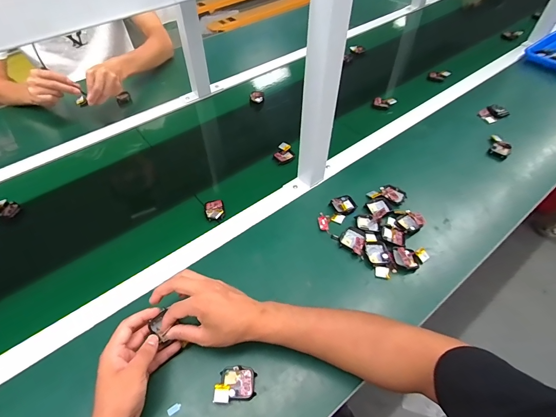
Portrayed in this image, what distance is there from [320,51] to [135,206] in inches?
39.04

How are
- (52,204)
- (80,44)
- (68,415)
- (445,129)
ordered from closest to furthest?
(68,415) → (445,129) → (80,44) → (52,204)

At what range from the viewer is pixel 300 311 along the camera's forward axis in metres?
0.416

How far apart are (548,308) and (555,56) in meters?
0.862

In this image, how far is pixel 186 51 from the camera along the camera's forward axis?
2.480 ft

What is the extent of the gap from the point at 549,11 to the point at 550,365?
46.38 inches

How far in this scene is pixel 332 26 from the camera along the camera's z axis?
1.359 feet

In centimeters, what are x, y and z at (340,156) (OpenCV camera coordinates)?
(38.0, -31.9, 199.1)

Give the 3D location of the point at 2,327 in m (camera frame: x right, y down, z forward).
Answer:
(-0.433, 0.187, 0.478)

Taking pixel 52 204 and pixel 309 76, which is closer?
pixel 309 76

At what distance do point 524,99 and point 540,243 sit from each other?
685 millimetres

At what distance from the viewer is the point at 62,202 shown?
1112mm

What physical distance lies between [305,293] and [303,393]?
0.141 meters

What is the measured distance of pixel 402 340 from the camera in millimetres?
386

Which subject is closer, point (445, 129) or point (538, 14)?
point (445, 129)

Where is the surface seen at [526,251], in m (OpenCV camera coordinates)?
(0.941, 0.165, 1.254)

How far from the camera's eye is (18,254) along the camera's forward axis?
1.086 m

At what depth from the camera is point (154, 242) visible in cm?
60.3

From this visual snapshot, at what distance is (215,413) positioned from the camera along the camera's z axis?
1.302ft

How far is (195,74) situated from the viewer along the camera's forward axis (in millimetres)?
794

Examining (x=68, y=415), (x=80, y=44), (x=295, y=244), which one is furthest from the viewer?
(x=80, y=44)

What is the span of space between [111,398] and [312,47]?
509 millimetres

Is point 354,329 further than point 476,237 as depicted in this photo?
No
